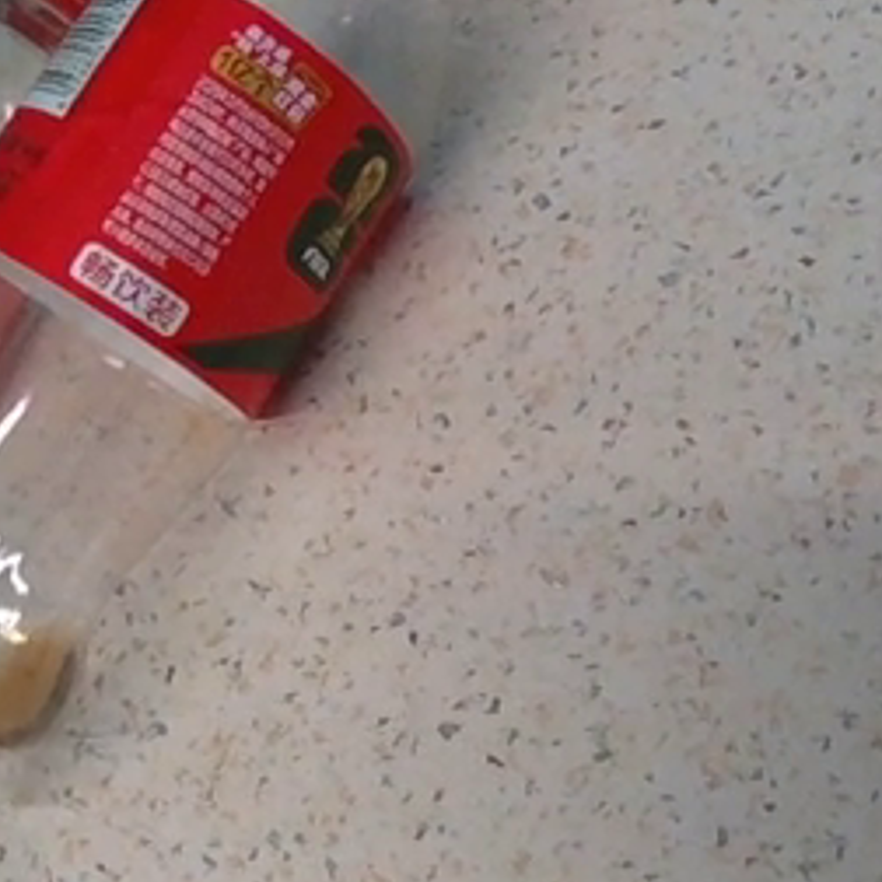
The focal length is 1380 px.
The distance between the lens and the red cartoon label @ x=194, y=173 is 9.8 in.
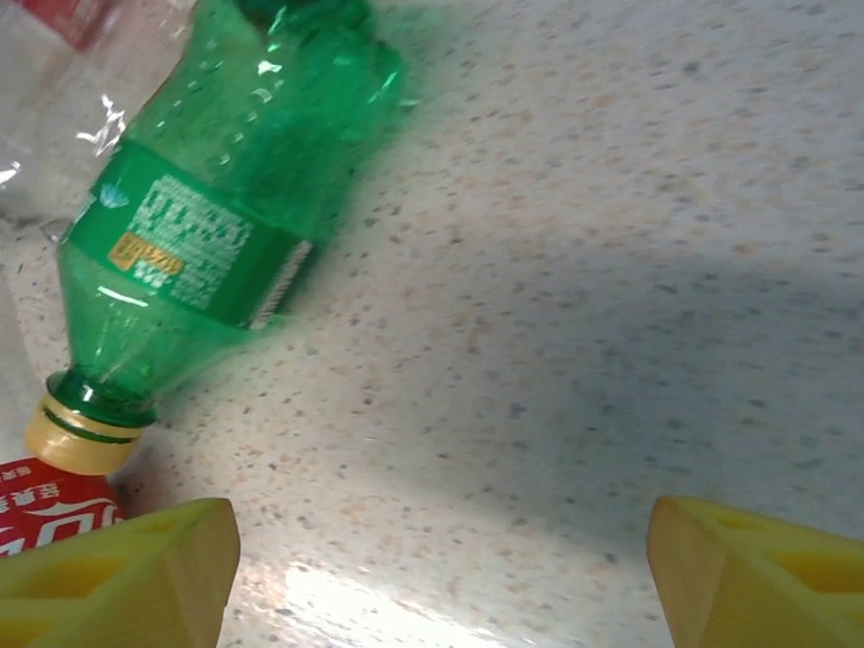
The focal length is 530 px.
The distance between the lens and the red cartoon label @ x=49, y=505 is 6.0 in.
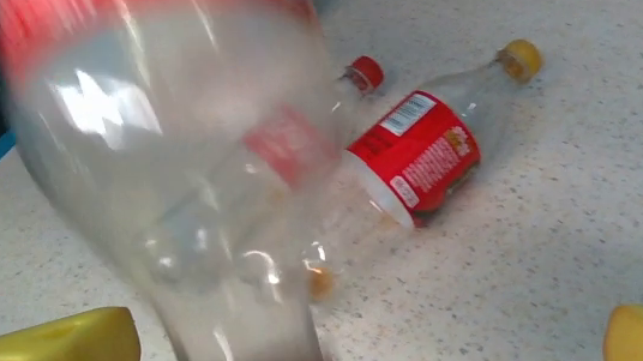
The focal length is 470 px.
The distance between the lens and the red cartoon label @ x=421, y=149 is 11.4 in.
